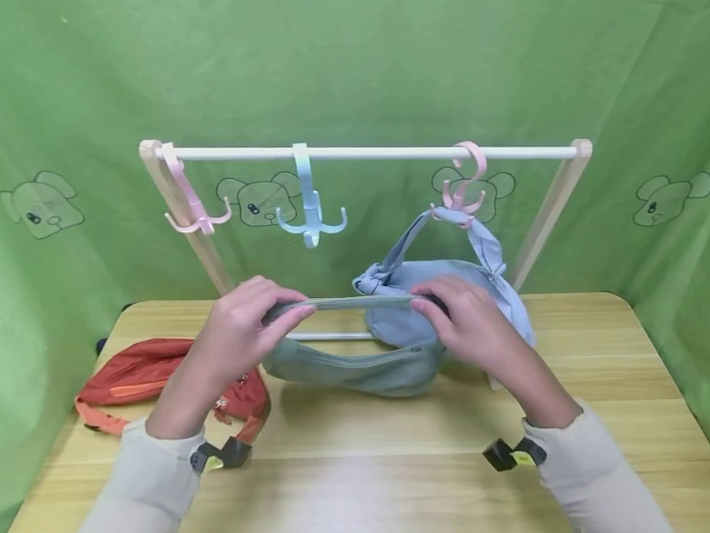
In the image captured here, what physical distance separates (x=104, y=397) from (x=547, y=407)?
644 mm

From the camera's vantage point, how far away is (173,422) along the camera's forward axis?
38.1 centimetres

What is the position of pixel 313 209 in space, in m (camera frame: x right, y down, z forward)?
(-0.047, -0.072, 0.472)

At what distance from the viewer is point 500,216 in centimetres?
63.2

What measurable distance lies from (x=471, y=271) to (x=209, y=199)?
392 millimetres

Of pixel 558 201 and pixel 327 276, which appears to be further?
pixel 327 276

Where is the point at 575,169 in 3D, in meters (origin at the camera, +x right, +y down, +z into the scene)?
(0.224, -0.109, 0.397)

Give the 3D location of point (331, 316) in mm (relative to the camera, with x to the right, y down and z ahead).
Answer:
(-44, 109, 813)

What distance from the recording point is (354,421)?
0.659 meters

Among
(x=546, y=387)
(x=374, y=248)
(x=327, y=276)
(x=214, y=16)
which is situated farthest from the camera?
(x=327, y=276)

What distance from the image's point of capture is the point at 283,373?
57.3cm

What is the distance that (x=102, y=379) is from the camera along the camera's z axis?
0.704 meters

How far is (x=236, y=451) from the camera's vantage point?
0.427m

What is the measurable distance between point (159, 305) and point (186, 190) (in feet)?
1.476

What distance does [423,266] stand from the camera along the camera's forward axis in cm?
60.9

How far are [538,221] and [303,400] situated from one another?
19.18 inches

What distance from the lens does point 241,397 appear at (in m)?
0.652

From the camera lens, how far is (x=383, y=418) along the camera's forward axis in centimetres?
65.8

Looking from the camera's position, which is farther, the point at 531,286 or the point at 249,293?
the point at 531,286

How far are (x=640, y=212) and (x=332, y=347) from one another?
0.581 m

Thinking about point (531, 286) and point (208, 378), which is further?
point (531, 286)

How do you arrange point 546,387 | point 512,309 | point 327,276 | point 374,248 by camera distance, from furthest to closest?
point 327,276, point 374,248, point 512,309, point 546,387

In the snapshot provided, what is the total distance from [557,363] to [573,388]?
49 millimetres
